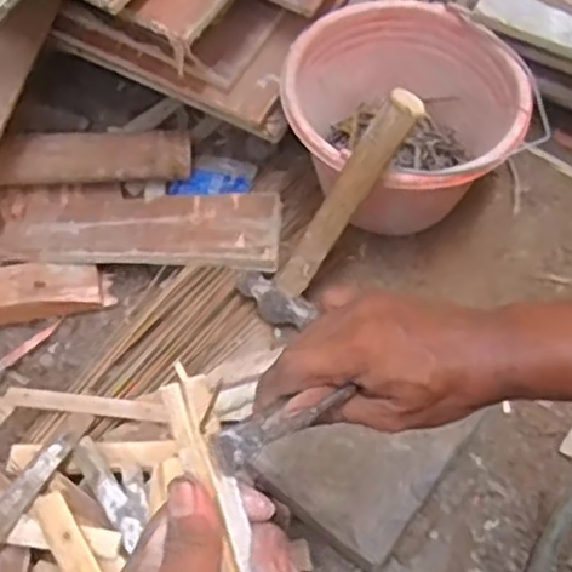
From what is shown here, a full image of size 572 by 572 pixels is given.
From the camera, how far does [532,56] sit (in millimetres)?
861

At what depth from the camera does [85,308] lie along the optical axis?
89.4 centimetres

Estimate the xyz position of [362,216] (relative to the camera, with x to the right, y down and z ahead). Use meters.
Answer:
(0.089, -0.080, 0.907)

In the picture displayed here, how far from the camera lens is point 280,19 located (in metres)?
0.884

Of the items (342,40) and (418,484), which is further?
(342,40)

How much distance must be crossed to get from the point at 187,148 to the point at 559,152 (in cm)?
45.8

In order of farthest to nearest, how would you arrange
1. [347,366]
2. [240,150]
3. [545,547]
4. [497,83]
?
[240,150] → [497,83] → [545,547] → [347,366]

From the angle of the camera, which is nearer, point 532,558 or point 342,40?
point 532,558

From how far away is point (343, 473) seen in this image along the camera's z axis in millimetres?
690

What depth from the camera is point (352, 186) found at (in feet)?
2.401

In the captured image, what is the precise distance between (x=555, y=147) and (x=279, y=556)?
78.0 centimetres

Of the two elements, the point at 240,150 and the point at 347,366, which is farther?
the point at 240,150

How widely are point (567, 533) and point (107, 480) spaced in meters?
0.449

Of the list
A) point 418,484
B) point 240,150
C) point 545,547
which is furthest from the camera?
point 240,150

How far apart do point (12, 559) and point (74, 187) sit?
1.548 feet

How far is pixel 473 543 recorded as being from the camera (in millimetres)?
775

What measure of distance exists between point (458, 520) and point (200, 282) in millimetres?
368

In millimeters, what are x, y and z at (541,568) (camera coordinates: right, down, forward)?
(248, 275, 755)

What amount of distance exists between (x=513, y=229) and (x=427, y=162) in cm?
12.9

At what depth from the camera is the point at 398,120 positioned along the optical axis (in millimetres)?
678

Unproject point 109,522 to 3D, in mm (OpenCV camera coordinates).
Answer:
(-148, 200, 680)

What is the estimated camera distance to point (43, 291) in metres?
0.884

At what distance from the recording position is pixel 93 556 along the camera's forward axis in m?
0.633
